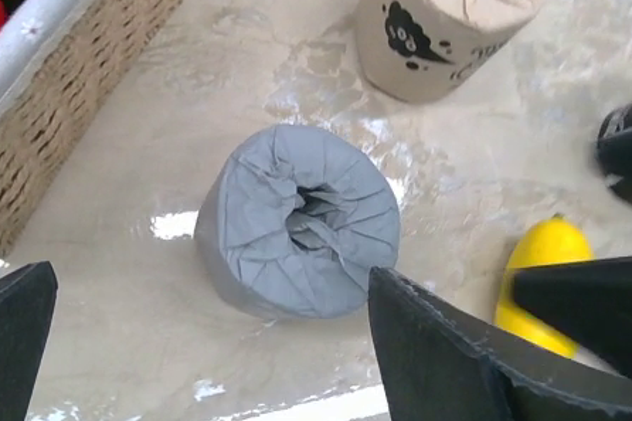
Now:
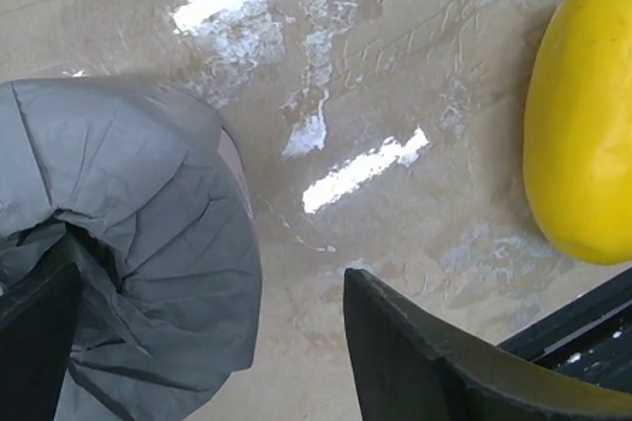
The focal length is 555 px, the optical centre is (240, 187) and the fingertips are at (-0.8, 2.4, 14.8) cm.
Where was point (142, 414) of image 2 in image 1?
[321, 299]
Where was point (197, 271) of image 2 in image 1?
[374, 236]
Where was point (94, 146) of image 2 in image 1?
[349, 166]
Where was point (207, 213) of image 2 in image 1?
[387, 213]
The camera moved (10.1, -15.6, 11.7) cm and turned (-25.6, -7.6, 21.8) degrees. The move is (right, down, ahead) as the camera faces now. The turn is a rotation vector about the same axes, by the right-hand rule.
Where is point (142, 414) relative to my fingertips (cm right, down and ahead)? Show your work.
Match in image 1: (321, 299)
Lens distortion: small
Corrected for the turn = (321, 299) rotated by (25.6, 7.6, -21.8) degrees = (390, -4)
Disparity in y = -4 − 414 = -418 px
Pixels from centre = -4 − 187 = -191 px
Depth = (focal length × move down − pixels from centre × move ahead) ÷ disparity = (555 × (-15.6) − (-191) × 11.7) ÷ (-418) = (-8658 − (-2234.7)) ÷ (-418) = -6423.3 ÷ (-418) = 15.4 cm
Right of the camera = (x − centre x) × depth ÷ focal length = (142 − 240) × 15.4 ÷ 555 = -2.7 cm
Down from the camera = (y − centre y) × depth ÷ focal length = (414 − 187) × 15.4 ÷ 555 = 6.3 cm
Offset = (right, down, depth) − fingertips = (-2.7, 6.3, 15.4) − (-0.8, 2.4, 14.8) = (-1.9, 3.9, 0.6) cm
Between the fingers? no
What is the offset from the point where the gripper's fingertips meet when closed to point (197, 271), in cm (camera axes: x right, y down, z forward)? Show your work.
Match in image 1: (374, 236)
Lens distortion: small
Corrected for the turn = (374, 236) rotated by (25.6, 7.6, -21.8) degrees = (429, -97)
Disparity in y = -97 − 271 = -368 px
Pixels from centre = -97 − 187 = -284 px
Depth = (focal length × move down − pixels from centre × move ahead) ÷ disparity = (555 × (-15.6) − (-284) × 11.7) ÷ (-368) = (-8658 − (-3322.8)) ÷ (-368) = -5335.2 ÷ (-368) = 14.5 cm
Right of the camera = (x − centre x) × depth ÷ focal length = (197 − 240) × 14.5 ÷ 555 = -1.1 cm
Down from the camera = (y − centre y) × depth ÷ focal length = (271 − 187) × 14.5 ÷ 555 = 2.2 cm
Offset = (right, down, depth) − fingertips = (-1.1, 2.2, 14.5) − (-0.8, 2.4, 14.8) = (-0.3, -0.2, -0.3) cm
Between the fingers? yes
